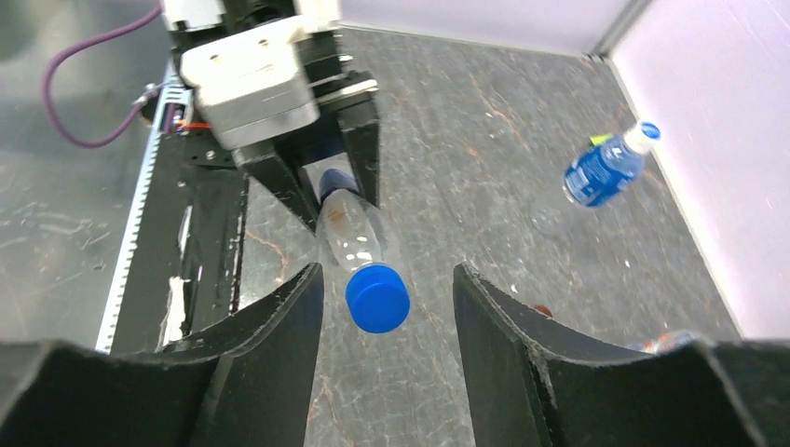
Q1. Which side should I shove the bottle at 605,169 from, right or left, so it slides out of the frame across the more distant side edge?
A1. right

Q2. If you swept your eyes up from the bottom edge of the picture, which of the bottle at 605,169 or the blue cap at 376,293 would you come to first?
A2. the blue cap

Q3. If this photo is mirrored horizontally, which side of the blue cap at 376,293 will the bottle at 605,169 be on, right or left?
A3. left

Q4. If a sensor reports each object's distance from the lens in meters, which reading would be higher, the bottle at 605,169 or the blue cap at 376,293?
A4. the bottle

